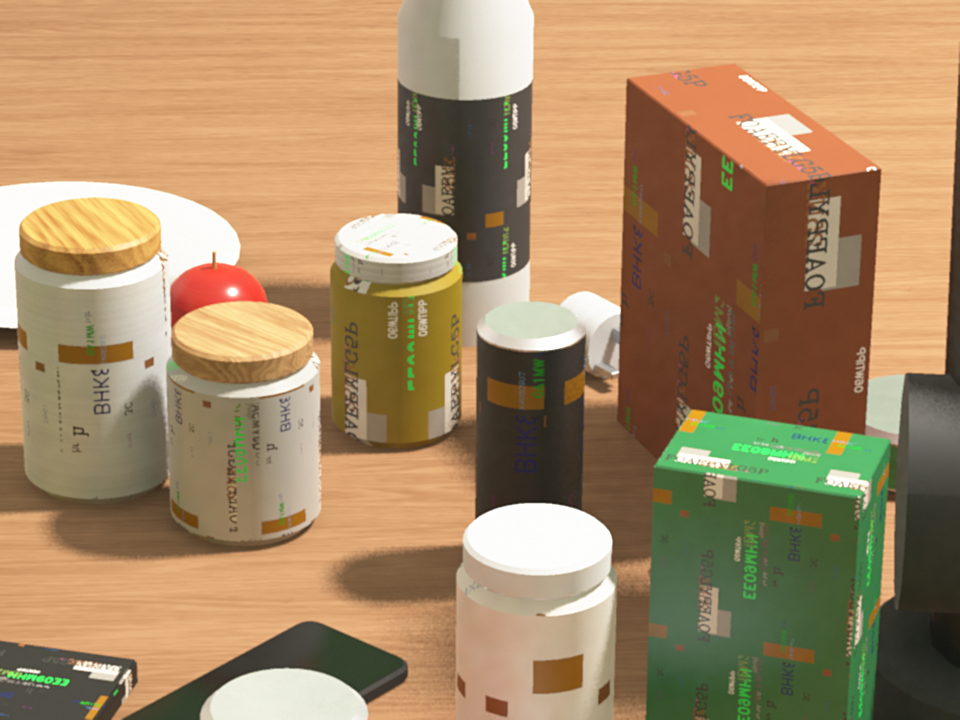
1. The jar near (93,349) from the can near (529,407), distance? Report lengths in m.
0.23 m
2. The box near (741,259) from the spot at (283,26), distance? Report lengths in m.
0.84 m
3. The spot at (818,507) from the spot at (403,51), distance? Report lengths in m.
0.56 m
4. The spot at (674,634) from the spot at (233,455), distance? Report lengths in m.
0.32 m
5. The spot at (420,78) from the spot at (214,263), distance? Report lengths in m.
0.15 m
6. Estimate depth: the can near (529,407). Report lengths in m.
1.65 m
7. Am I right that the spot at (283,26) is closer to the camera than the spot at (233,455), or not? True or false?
False
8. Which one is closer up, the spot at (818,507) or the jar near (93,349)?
The spot at (818,507)
